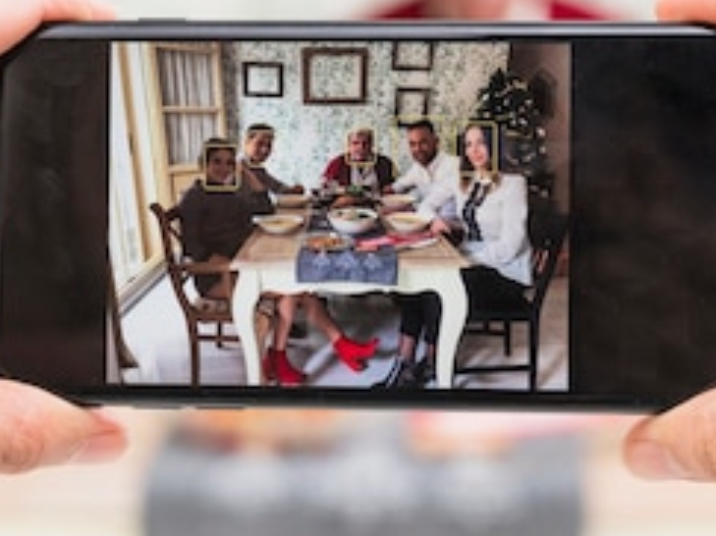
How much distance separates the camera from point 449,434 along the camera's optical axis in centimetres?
167

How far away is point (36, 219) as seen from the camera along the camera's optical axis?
0.75m

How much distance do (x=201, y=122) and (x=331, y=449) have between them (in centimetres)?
92

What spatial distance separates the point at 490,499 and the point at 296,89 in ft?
2.91

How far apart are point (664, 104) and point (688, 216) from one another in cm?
5

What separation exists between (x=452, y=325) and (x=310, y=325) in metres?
0.06

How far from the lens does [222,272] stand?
2.46 feet

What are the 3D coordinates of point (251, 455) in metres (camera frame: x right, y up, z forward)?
(-0.10, -0.18, 1.62)

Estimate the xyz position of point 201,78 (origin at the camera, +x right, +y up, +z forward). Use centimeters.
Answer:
(-7, 8, 74)

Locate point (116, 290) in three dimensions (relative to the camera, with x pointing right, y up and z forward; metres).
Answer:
(-0.11, -0.01, 0.75)

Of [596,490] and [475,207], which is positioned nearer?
[475,207]

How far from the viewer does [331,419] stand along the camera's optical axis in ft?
5.60

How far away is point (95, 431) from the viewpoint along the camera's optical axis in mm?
733

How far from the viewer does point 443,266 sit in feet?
2.46

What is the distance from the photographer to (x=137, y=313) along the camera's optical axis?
2.48ft

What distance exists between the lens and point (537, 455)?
5.32 ft

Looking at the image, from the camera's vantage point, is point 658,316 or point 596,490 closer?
point 658,316

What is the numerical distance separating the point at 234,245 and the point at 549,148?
0.48 ft

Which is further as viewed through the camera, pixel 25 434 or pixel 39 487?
pixel 39 487

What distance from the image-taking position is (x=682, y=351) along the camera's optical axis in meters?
0.75

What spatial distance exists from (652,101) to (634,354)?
4.5 inches
